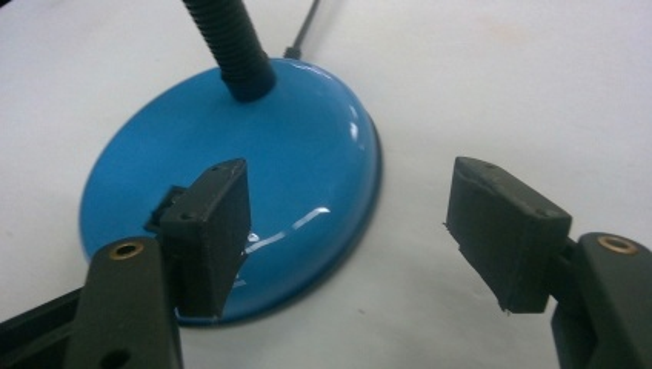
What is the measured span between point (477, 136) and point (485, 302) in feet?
0.249

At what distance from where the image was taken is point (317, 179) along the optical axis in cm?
12.9

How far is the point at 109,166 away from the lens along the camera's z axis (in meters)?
0.154

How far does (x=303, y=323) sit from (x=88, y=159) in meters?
0.172

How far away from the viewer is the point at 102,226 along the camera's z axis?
13.5 centimetres

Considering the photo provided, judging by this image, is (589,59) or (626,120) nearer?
(626,120)

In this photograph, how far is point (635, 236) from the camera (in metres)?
0.117

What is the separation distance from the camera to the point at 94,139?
21.2cm

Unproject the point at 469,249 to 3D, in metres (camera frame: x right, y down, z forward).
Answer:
(0.039, 0.018, 0.091)

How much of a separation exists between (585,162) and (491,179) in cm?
8.4

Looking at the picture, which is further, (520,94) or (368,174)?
(520,94)

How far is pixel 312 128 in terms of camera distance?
14.3 centimetres

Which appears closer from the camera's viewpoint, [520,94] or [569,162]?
[569,162]

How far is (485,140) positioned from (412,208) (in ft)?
0.159

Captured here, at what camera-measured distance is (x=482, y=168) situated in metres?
0.090

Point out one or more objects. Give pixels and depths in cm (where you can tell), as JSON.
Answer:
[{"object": "small black switch", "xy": [160, 209]}, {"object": "black gooseneck", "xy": [231, 46], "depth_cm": 14.2}]

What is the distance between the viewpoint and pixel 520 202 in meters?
0.073

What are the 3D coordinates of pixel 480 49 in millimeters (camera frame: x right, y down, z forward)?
(87, -76, 187)
